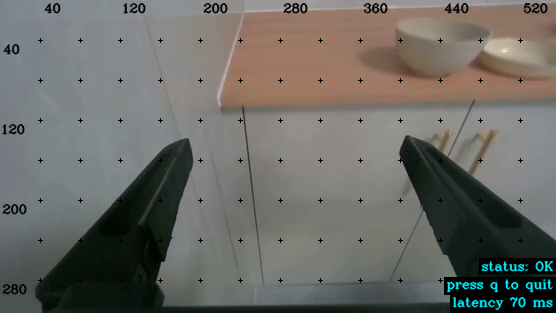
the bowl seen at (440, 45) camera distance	42.9 centimeters
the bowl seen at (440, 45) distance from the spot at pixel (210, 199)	41.7 centimeters
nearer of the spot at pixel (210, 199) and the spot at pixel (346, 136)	the spot at pixel (210, 199)
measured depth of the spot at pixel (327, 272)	86.7 centimeters
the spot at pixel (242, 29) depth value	72.3 centimeters
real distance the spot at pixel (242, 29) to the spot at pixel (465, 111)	53.9 centimeters
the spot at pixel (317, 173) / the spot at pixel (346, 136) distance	10.4 centimeters
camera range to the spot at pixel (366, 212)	67.0 centimeters
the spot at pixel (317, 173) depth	58.0 centimeters
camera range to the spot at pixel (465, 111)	49.0 centimeters
